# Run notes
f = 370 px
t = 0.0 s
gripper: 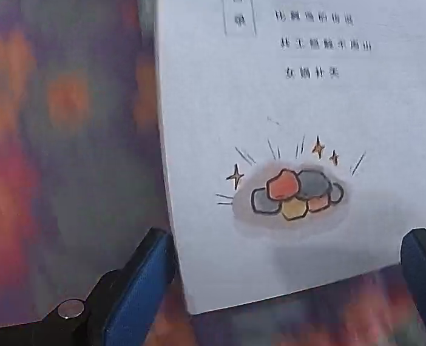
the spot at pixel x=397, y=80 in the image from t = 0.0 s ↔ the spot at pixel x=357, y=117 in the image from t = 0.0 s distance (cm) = 3.0
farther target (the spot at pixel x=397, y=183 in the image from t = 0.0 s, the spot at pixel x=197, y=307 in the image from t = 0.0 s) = spot at pixel x=397, y=183 in the image from t = 0.0 s
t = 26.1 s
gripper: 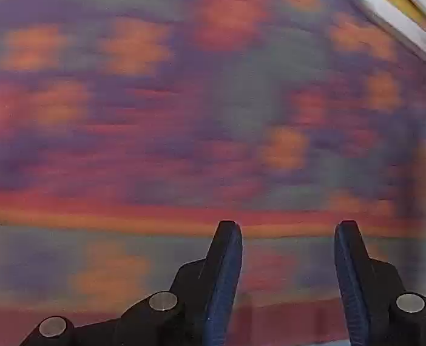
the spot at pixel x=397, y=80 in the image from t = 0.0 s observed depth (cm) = 14.4
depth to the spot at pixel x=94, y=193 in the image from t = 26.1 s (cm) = 15.4
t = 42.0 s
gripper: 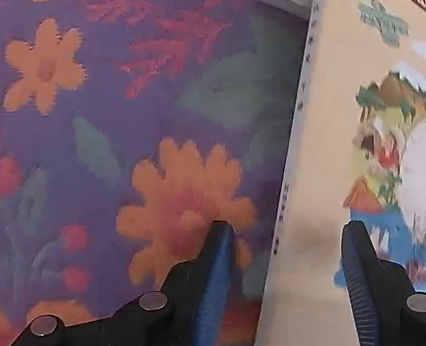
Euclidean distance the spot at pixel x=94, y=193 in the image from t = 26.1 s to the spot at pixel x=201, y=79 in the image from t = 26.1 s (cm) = 7.3
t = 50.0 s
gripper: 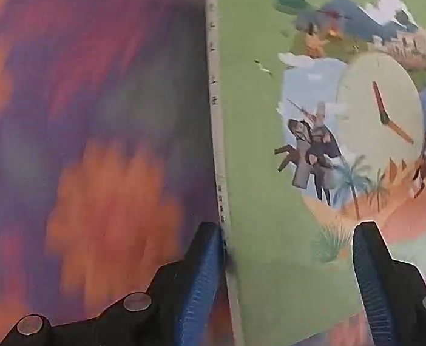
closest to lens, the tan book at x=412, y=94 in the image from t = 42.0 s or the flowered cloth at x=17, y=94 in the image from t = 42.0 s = flowered cloth
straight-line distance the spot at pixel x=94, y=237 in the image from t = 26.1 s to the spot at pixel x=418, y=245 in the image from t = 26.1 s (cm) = 19.0
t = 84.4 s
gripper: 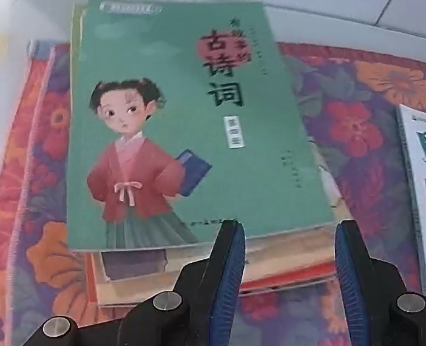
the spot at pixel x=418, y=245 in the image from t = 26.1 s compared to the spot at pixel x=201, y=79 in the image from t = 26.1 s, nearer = spot at pixel x=201, y=79 in the image from t = 26.1 s
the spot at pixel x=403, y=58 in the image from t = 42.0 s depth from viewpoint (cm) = 14.3
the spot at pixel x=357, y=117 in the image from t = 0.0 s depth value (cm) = 13.7
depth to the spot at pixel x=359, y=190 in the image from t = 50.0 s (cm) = 15.4
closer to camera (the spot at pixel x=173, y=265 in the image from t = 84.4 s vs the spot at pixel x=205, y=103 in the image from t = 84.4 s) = spot at pixel x=173, y=265 in the image from t = 84.4 s
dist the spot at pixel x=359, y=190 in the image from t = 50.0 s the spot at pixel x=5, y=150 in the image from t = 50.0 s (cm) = 14.2
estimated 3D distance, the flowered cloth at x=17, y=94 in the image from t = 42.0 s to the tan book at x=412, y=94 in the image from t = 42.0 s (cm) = 15.8
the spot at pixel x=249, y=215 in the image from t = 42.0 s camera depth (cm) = 13.5
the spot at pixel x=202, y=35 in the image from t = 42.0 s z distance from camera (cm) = 13.5
